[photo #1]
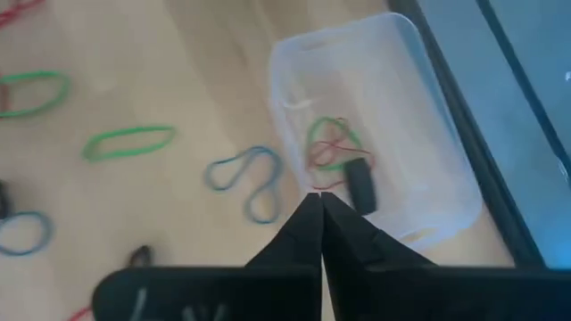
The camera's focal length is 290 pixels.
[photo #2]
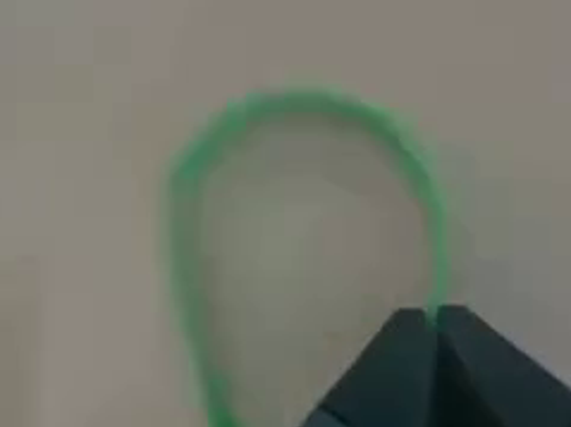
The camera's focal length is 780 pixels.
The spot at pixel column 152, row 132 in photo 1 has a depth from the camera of 27.4 cm.
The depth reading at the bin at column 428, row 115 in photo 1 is 33.9 cm.
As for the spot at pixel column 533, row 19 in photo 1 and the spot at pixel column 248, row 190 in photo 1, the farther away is the spot at pixel column 533, row 19 in photo 1.
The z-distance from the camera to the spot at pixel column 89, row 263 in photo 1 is 25.2 cm.
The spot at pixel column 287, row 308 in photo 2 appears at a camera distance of 11.3 cm.
